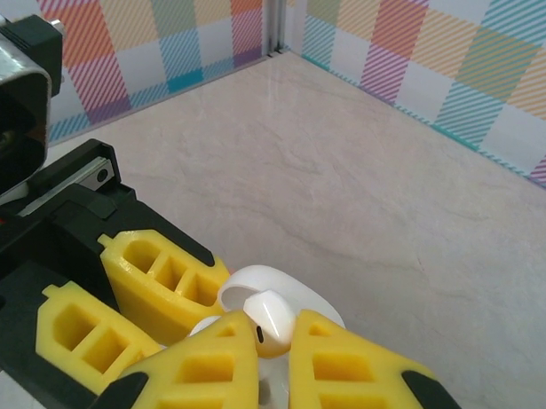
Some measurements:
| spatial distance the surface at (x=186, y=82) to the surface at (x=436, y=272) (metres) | 0.621 |
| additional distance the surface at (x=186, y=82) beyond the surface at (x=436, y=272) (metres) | 0.330 |
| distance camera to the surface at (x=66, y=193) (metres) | 0.119 |
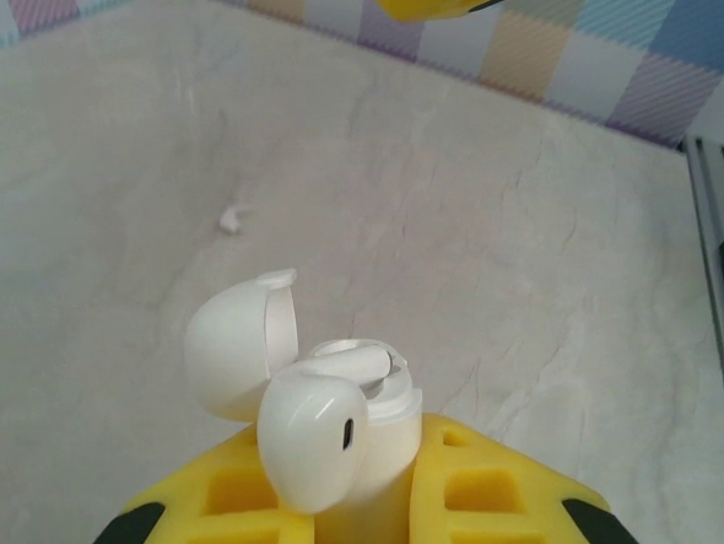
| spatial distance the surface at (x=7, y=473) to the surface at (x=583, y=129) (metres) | 0.597 |
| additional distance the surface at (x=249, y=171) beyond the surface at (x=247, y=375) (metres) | 0.340 |
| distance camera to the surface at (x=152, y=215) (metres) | 0.352 |
